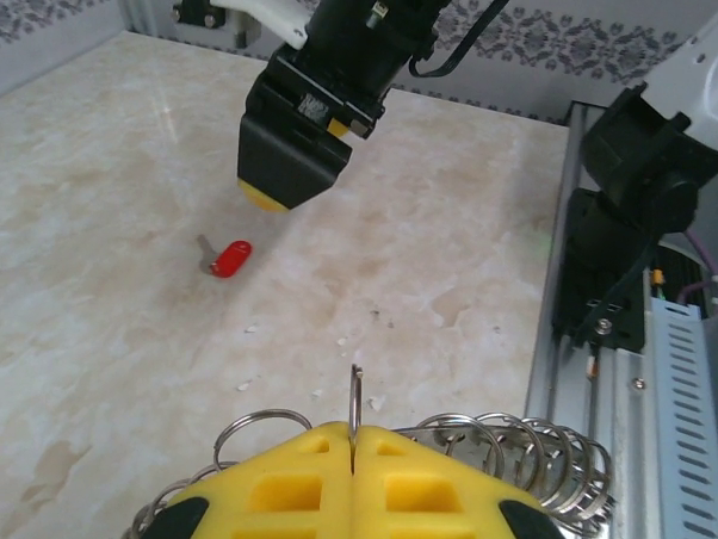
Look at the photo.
deeper object, pixel column 334, row 316 vs pixel column 316, row 466 ... pixel column 334, row 316
pixel column 292, row 103 to pixel column 316, row 466 dist (centimetres) ... 20.8
pixel column 600, row 161 range from camera (centimetres) ... 36.1
depth reading for pixel column 655, row 453 (centimetres) ... 31.9
pixel column 292, row 103 vs pixel column 672, row 86 farther ... pixel column 672, row 86
